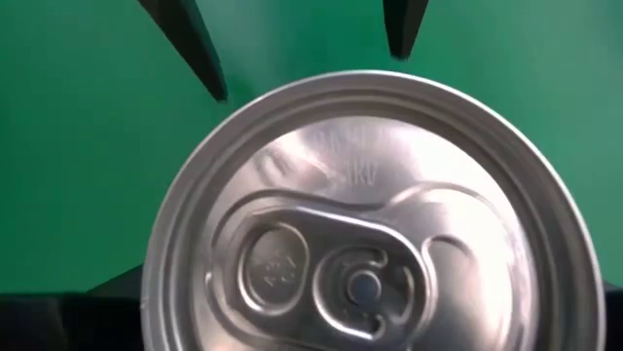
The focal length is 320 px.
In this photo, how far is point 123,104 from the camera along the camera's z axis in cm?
16.7

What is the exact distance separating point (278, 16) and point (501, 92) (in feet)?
0.402

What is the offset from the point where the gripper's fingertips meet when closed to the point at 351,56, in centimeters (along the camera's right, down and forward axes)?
(1.1, -8.0, 5.4)

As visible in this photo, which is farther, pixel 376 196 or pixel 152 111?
pixel 152 111

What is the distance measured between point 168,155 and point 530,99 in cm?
18.7

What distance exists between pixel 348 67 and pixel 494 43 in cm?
7.7

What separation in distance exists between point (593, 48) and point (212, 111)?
198 mm

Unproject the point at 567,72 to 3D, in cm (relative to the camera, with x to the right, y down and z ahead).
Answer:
(13.1, -5.2, 15.9)

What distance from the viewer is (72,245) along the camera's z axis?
15.9 centimetres

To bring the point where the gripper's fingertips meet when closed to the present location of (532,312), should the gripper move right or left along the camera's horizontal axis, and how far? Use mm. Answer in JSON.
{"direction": "right", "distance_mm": 32}

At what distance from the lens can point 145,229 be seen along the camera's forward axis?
159 mm

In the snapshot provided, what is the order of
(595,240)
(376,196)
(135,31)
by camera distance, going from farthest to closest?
(135,31), (595,240), (376,196)

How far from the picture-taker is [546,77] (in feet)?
0.521

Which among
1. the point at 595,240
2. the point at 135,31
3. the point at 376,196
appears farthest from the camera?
the point at 135,31

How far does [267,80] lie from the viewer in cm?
16.4

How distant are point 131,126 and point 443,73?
0.165 m

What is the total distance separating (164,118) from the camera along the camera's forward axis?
165mm

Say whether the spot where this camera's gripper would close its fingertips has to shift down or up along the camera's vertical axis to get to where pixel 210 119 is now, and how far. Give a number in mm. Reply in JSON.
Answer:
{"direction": "up", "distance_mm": 47}

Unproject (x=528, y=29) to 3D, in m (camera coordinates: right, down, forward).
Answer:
(0.113, -0.076, 0.162)

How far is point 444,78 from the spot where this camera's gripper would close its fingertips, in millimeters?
104

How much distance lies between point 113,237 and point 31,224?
0.045 metres

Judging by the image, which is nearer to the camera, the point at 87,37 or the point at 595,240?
the point at 595,240

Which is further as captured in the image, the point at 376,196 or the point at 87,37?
the point at 87,37

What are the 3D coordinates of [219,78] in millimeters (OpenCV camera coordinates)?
(-34, -36, 119)

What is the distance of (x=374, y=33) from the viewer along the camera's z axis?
0.165 m

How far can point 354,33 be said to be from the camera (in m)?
0.165

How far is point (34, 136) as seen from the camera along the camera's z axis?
16.7 cm
